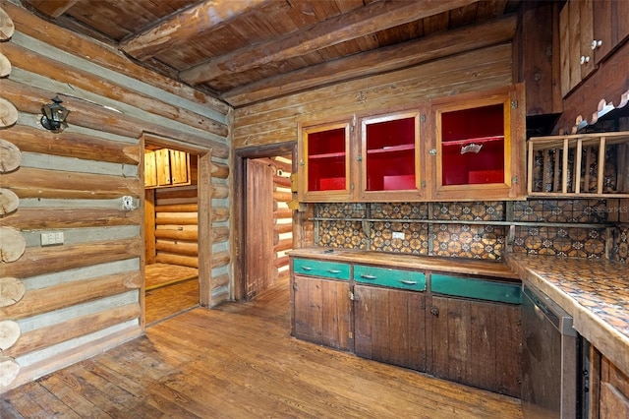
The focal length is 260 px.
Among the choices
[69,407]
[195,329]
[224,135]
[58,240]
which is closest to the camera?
[69,407]

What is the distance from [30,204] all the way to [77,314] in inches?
40.4

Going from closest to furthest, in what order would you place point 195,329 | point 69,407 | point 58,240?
point 69,407 → point 58,240 → point 195,329

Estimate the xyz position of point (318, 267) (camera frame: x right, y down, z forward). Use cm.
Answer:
(4, 57, 259)

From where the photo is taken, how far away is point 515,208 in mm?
2266

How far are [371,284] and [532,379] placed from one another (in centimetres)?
116

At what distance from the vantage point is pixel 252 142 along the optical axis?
149 inches

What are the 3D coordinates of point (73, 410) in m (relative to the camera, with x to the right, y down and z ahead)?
(-1.64, 1.37, 1.78)

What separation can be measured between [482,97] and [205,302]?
3.90 m

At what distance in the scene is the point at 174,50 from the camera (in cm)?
282

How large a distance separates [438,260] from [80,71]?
366 cm

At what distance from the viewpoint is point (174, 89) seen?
3170mm

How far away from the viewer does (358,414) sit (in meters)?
1.74

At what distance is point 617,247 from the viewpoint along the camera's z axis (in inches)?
73.3

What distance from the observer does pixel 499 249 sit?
236cm

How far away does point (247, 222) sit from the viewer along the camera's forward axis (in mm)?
3957

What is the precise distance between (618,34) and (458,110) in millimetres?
961

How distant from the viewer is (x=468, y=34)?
7.69ft

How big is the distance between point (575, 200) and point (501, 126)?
2.68ft

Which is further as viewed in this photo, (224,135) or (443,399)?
(224,135)

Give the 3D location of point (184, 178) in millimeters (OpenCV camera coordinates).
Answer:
(-2695, -641, 5414)

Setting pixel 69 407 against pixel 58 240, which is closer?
pixel 69 407

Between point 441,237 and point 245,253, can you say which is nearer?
point 441,237
